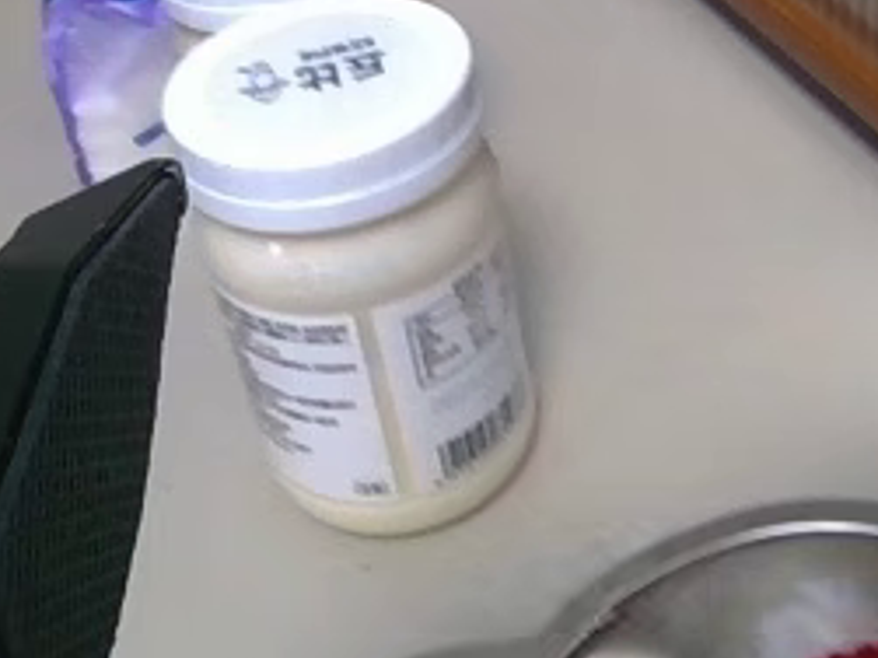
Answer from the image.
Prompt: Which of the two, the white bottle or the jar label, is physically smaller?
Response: the jar label

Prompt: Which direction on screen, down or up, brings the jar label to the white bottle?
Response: up

